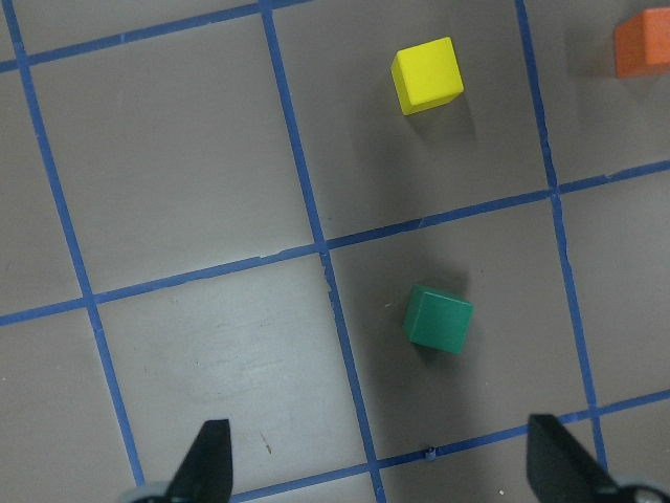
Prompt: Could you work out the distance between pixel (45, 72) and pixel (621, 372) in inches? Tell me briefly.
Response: 25.8 in

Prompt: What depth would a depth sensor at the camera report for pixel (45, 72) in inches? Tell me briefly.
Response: Pixel (45, 72) sits about 18.4 in away.

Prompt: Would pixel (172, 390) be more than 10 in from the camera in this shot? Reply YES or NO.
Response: YES

